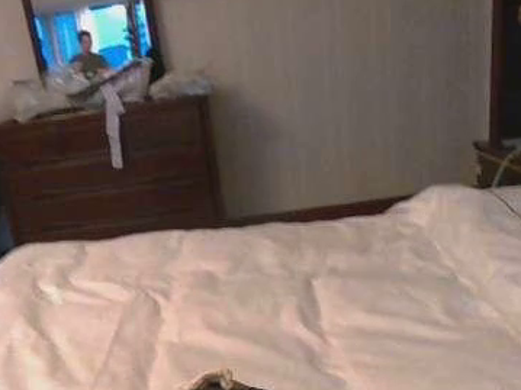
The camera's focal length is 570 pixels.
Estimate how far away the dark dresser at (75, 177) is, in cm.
302.8
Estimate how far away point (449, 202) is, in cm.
133.0
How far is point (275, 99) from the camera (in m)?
3.293
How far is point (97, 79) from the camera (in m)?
2.940
